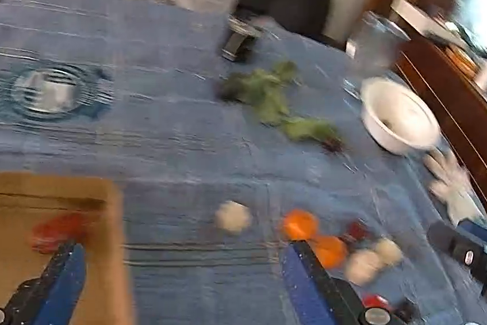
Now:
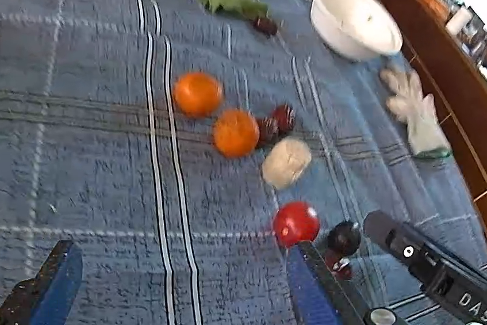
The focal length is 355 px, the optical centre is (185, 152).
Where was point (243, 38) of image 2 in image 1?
[319, 163]
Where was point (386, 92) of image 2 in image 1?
[429, 176]
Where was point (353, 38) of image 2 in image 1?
[400, 138]
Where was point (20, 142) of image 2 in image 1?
[188, 283]
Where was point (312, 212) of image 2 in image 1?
[382, 301]
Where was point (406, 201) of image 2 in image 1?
[448, 271]
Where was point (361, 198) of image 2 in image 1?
[414, 278]
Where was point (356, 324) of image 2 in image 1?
on the gripper
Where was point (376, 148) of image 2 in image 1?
[423, 233]
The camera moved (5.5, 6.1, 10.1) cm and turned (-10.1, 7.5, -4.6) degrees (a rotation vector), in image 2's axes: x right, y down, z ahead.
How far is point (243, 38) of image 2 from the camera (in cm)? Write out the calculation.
In image 1: (319, 163)
Lens distortion: too large to triangulate
Depth ≈ 33.1 cm
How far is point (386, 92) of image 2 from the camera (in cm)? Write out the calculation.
In image 1: (429, 176)
Lens distortion: too large to triangulate
Depth ≈ 41.9 cm
